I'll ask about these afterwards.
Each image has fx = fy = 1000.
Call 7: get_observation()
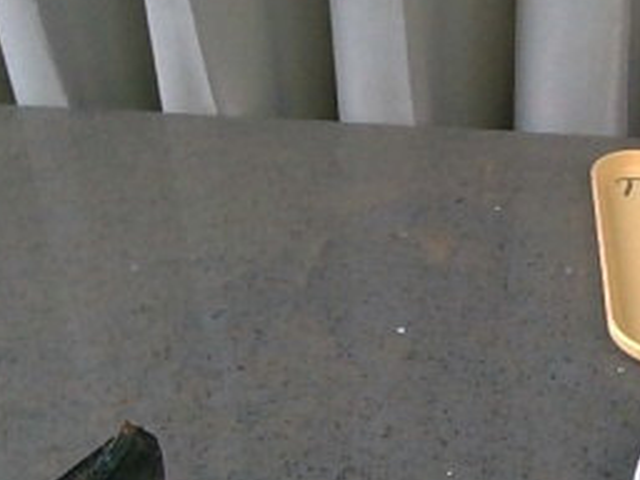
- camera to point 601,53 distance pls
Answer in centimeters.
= 66.1
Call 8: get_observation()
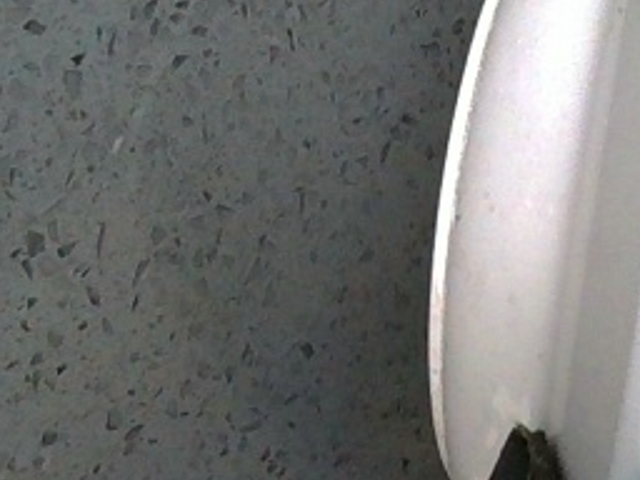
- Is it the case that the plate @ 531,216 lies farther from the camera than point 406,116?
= nope
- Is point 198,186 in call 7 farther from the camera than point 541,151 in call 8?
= yep
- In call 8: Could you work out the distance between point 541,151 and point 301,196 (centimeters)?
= 6.0
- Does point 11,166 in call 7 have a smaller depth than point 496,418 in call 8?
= nope
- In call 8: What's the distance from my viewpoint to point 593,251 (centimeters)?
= 8.2
